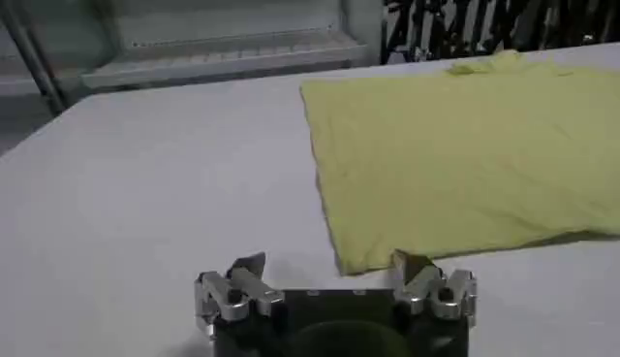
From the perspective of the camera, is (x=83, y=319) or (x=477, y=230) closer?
(x=83, y=319)

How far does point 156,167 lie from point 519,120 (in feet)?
1.437

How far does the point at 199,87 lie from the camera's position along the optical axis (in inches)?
23.30

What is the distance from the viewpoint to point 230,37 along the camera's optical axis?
130.0 centimetres

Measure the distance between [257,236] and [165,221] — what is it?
0.085 m

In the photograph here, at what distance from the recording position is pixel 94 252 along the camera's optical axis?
9.71 inches

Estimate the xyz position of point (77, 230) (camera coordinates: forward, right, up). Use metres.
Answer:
(0.270, -0.199, -0.041)

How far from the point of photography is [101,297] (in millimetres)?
212

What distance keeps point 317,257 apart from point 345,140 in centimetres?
18.3

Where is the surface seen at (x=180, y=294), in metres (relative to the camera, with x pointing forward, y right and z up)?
(0.210, -0.086, -0.074)

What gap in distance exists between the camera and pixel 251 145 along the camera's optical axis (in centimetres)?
38.5

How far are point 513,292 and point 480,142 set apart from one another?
205 millimetres

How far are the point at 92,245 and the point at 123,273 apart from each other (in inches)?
1.93

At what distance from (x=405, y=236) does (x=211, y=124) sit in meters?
0.314

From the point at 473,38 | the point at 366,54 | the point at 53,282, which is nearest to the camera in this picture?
the point at 53,282

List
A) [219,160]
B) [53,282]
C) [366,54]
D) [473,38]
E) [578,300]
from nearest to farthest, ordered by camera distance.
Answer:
1. [578,300]
2. [53,282]
3. [219,160]
4. [366,54]
5. [473,38]

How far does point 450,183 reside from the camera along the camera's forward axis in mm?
293

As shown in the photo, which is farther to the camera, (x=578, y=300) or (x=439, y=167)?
(x=439, y=167)

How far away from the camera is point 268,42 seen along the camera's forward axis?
1213 millimetres

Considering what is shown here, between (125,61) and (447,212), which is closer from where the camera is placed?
(447,212)

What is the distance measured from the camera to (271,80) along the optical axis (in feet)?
1.967

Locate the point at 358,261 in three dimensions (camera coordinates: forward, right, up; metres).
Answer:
(0.222, 0.033, -0.055)

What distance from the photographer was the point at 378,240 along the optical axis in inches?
9.39
